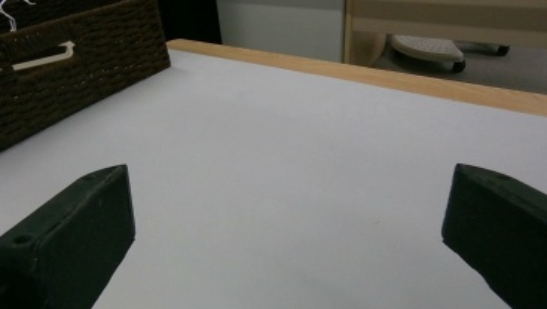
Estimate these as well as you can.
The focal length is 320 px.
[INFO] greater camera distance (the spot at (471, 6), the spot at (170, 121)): The spot at (471, 6)
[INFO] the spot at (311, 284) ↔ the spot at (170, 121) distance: 27.9 cm
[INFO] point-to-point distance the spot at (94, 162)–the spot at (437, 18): 134.9 cm
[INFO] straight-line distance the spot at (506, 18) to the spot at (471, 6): 11.6 cm
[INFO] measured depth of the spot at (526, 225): 7.2 cm
